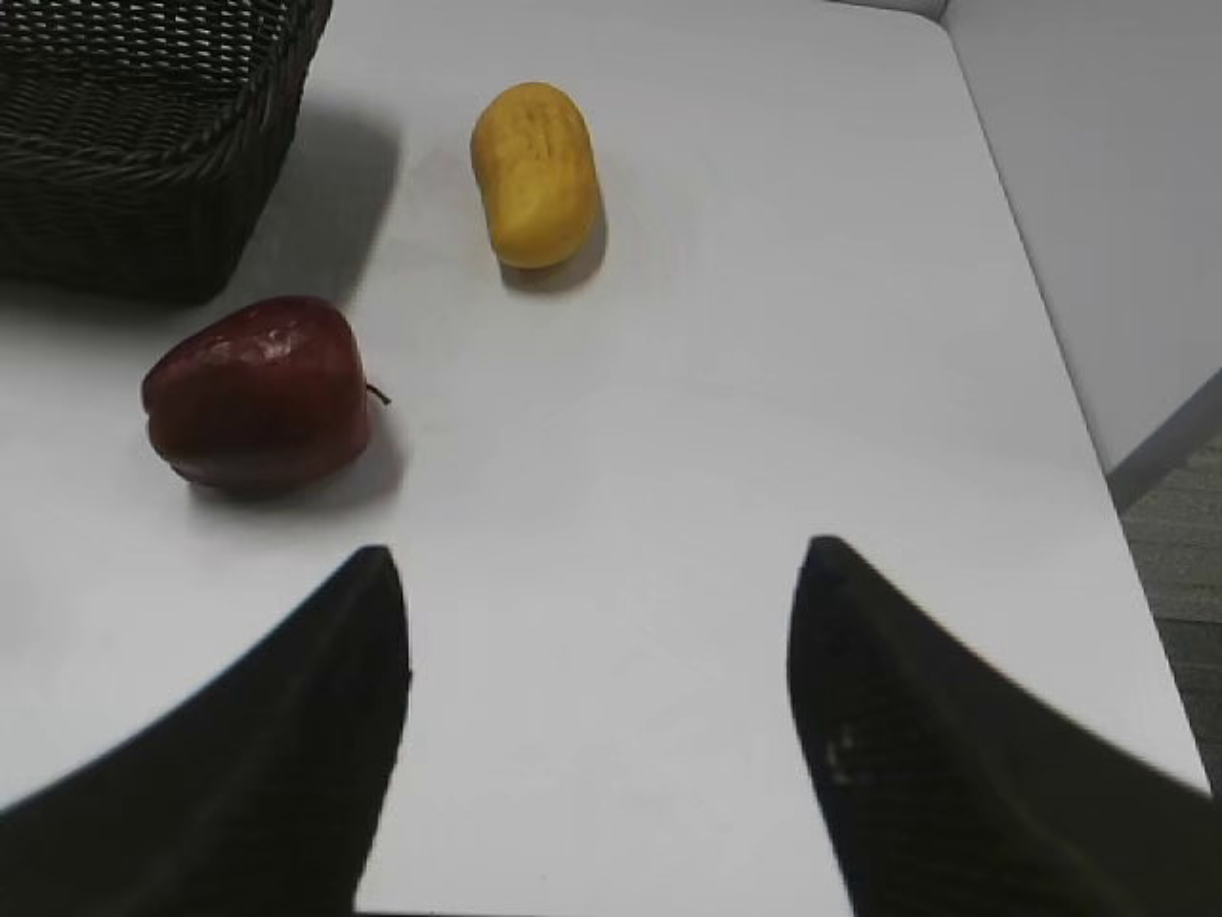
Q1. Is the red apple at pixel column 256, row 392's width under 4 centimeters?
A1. No

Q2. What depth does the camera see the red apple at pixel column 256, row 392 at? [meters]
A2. Close to 0.338 meters.

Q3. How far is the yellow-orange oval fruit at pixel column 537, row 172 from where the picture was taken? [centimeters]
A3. Roughly 45.3 centimeters from the viewpoint.

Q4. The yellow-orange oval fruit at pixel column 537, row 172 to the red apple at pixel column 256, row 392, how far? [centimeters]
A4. Around 18.3 centimeters, point to point.

